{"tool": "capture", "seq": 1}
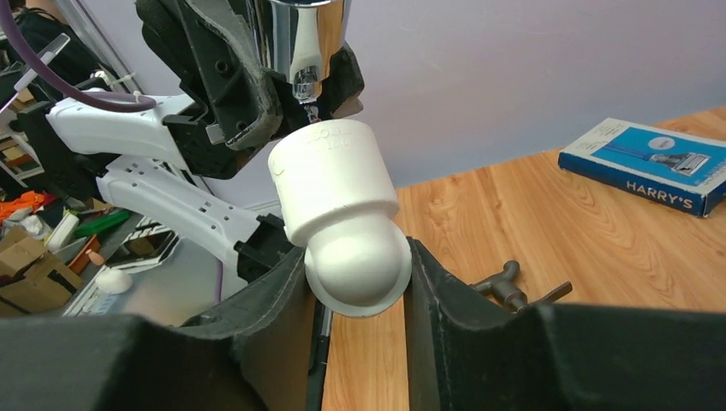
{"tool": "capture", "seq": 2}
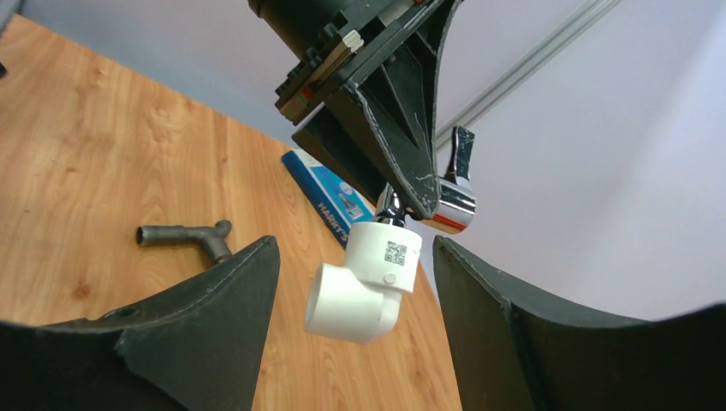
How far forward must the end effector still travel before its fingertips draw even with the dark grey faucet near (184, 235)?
5.4 inches
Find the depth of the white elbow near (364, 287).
6.8 inches
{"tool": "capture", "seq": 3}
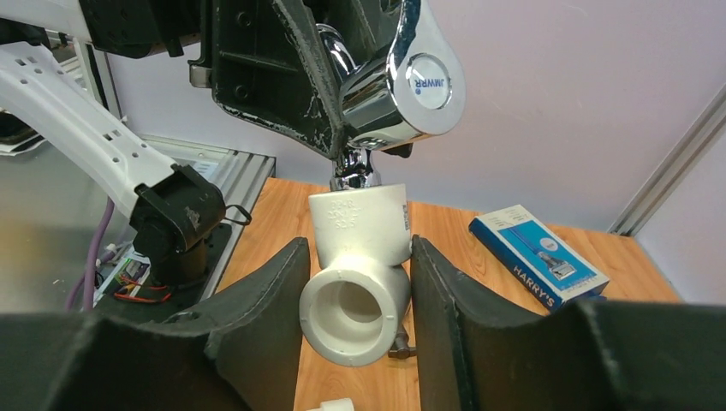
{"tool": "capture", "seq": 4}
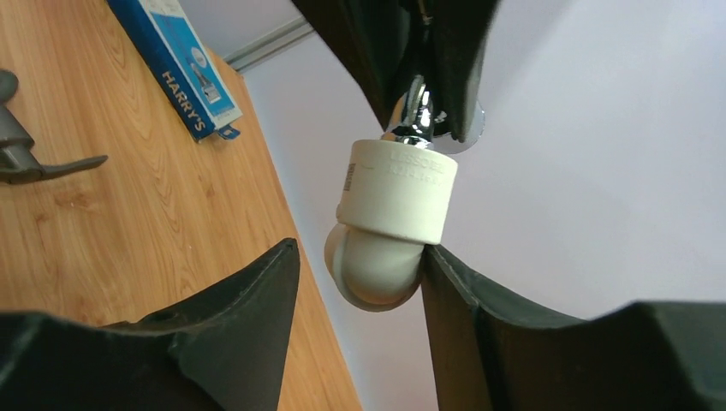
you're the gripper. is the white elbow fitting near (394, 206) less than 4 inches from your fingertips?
Yes
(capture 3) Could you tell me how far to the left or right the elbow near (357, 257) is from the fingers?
0.2 inches to the right
